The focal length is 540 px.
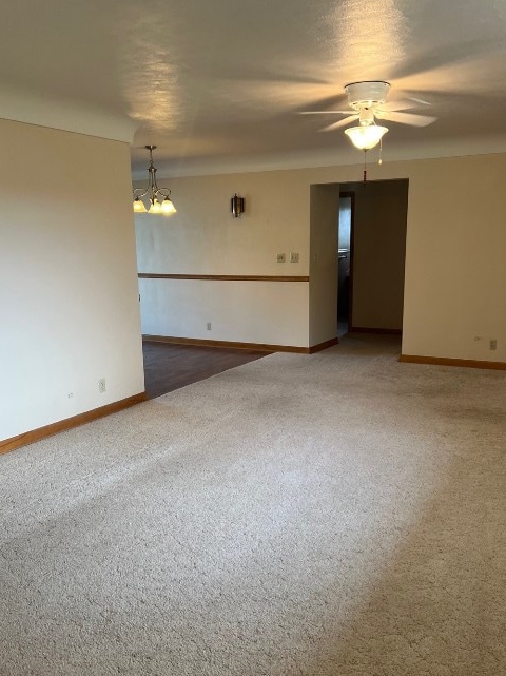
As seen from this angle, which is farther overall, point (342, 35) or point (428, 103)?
point (428, 103)

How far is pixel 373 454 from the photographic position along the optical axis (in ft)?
11.5

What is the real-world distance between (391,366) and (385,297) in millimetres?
2393

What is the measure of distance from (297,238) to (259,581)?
488cm

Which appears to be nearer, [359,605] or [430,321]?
[359,605]

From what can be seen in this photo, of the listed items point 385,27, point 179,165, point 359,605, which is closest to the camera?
point 359,605

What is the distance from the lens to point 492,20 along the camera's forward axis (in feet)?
7.97

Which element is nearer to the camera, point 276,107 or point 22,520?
point 22,520

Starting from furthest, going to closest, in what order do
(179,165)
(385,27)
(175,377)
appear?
(179,165)
(175,377)
(385,27)

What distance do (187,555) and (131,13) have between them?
234cm

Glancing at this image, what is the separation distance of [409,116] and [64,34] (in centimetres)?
268

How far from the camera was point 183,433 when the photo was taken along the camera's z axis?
3.97 meters

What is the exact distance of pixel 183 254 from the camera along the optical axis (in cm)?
732

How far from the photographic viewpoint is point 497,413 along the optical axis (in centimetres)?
424

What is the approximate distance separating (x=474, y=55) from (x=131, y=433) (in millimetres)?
3188

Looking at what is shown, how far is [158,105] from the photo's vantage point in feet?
12.8

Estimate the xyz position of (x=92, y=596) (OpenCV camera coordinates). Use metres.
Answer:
(-0.64, 1.03, 2.14)

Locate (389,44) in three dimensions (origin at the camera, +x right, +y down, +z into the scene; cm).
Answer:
(66, -142, 270)

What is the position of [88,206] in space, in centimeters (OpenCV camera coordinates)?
(-125, -99, 421)

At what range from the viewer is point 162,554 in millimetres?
2421

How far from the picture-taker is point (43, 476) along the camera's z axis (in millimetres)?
3310

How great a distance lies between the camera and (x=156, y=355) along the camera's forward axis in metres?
6.73

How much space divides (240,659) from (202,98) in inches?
130
